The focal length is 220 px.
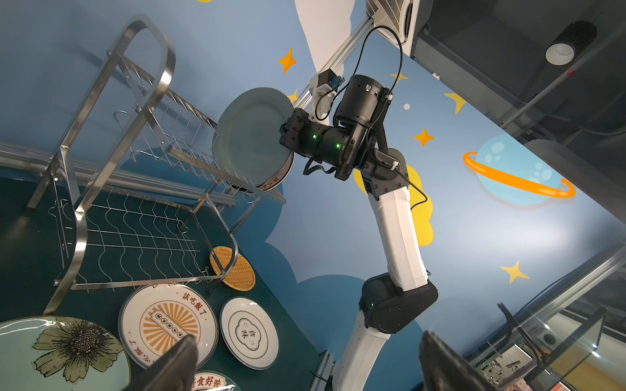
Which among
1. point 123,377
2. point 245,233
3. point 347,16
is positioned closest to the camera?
point 123,377

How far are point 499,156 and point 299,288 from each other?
808 mm

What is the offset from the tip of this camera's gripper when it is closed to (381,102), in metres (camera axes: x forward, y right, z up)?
(0.228, 0.108, 0.208)

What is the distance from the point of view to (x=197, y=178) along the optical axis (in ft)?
2.519

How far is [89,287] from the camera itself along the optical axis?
330 millimetres

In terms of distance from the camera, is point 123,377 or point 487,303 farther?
point 487,303

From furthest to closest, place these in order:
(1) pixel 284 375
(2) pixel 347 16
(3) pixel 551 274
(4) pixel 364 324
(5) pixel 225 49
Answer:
(2) pixel 347 16 > (3) pixel 551 274 > (1) pixel 284 375 > (5) pixel 225 49 > (4) pixel 364 324

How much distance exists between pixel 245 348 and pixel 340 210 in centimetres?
52.1

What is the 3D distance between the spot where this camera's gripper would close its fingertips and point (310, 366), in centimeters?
72.8

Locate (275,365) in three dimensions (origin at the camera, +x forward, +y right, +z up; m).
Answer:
(0.599, -0.089, -0.377)

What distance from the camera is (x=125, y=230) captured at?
52.4 cm

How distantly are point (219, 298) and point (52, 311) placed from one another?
1.095 feet

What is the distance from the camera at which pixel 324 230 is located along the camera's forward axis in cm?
85.8

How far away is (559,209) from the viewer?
65.4 centimetres

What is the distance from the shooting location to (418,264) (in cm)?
39.0

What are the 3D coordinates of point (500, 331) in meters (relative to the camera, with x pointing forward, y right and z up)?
(0.670, 0.591, -0.324)

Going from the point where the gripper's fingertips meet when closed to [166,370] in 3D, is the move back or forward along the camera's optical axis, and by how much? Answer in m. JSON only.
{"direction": "back", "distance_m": 0.022}

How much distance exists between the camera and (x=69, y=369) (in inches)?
12.01

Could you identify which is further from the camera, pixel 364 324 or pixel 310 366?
pixel 310 366

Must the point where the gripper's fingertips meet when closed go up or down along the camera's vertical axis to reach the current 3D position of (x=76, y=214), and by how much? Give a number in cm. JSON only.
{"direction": "up", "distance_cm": 5.6}

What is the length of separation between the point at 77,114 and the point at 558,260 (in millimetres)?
1188

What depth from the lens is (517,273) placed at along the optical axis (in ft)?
2.216

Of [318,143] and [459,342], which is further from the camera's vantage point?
[459,342]

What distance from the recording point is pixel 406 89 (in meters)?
0.796

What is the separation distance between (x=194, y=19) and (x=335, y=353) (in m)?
0.992

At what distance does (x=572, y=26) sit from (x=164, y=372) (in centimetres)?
257.3

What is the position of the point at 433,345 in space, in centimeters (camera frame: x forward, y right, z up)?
(8.3, 4.7, -4.5)
